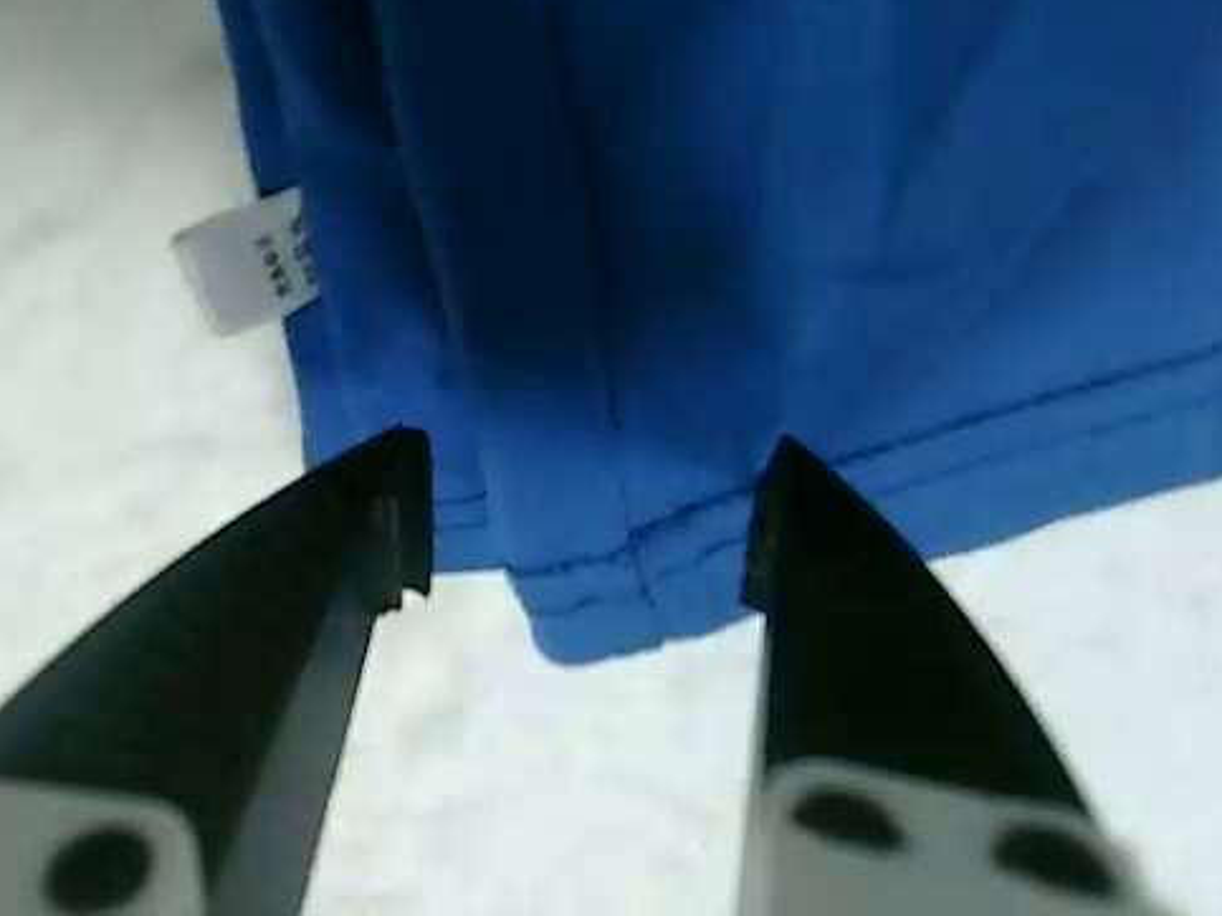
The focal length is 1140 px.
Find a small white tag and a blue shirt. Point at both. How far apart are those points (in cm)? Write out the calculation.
Small white tag: at (239, 264), depth ≈ 14.4 cm
Blue shirt: at (719, 79), depth ≈ 13.6 cm
Offset in the image plane ≈ 6.3 cm
Depth offset = 14.4 - 13.6 = 0.8 cm
Straight-line distance = √(offset in the image plane² + depth offset²) = √(6.3² + 0.8²) = 6.4 cm
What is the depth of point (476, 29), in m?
0.128
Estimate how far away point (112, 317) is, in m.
0.155
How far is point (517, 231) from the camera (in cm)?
14.1
